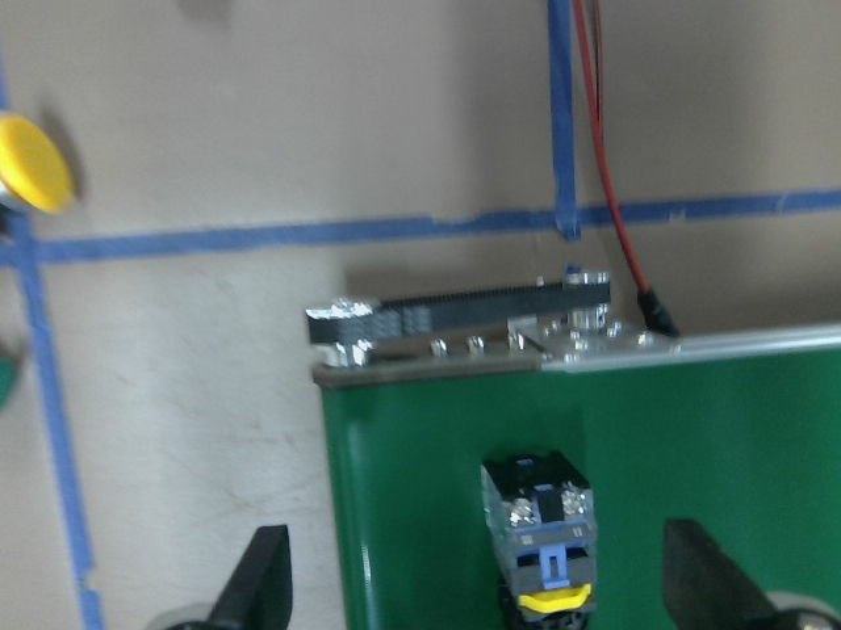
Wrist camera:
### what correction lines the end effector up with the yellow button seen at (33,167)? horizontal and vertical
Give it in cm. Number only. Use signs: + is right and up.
(-16.5, +10.7)

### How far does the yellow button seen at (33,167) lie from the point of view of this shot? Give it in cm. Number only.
23.6

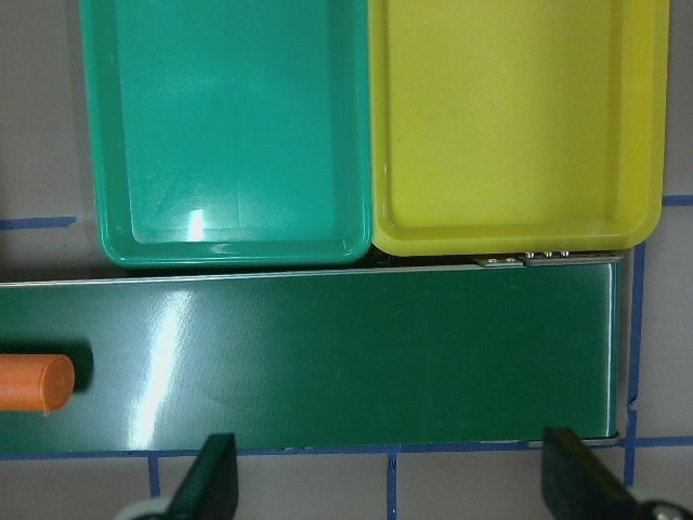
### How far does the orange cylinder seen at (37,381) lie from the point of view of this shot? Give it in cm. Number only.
40.5

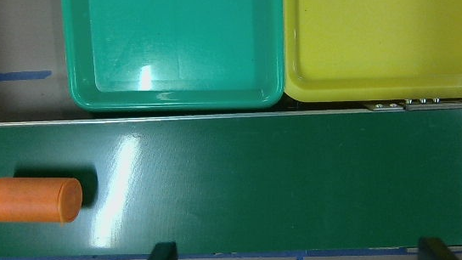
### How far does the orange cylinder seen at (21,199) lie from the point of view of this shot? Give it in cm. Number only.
40.5

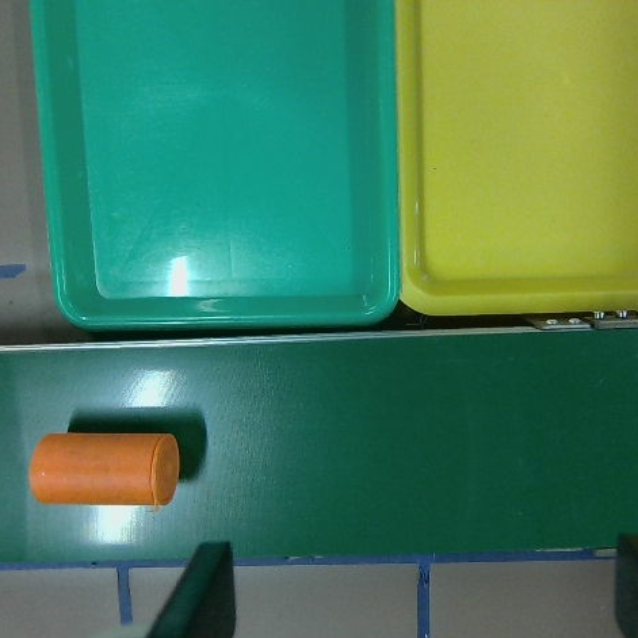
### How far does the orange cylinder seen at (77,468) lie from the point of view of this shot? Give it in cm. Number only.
40.3

